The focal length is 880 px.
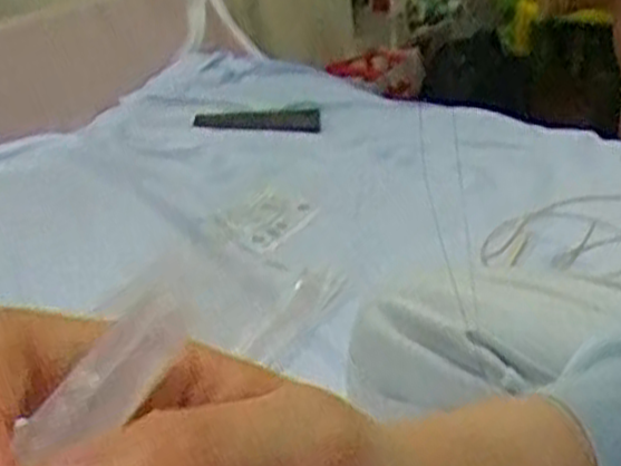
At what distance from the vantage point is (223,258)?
77.5cm

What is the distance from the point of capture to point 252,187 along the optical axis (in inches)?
36.27

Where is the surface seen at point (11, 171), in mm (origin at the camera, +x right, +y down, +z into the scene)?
(-351, -73, 1020)

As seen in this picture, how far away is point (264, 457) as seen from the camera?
15.9 centimetres

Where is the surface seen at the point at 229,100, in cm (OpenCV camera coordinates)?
(-11.2, -18.2, 120.4)

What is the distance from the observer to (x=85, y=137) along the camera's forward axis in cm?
108.3

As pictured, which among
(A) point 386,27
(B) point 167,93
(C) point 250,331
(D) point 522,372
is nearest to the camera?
(D) point 522,372

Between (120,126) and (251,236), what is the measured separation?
14.59 inches

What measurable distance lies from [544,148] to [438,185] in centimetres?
14.5

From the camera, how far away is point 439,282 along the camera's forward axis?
0.523 meters

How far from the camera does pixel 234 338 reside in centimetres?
66.6

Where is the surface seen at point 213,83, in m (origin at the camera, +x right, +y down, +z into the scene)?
(-0.139, -0.215, 1.256)

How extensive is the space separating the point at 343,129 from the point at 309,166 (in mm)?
118

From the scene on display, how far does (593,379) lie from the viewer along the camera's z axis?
32.0cm

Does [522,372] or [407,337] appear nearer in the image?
[522,372]

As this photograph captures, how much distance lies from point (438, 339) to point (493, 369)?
0.049 meters

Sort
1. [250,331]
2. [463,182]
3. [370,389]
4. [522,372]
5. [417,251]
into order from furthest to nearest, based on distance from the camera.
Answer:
[463,182] → [417,251] → [250,331] → [370,389] → [522,372]

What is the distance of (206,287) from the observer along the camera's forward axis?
2.354 feet

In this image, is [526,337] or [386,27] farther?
[386,27]

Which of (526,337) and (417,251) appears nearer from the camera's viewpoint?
(526,337)

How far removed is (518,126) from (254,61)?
1.453ft

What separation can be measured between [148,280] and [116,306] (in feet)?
0.178

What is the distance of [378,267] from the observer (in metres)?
0.780
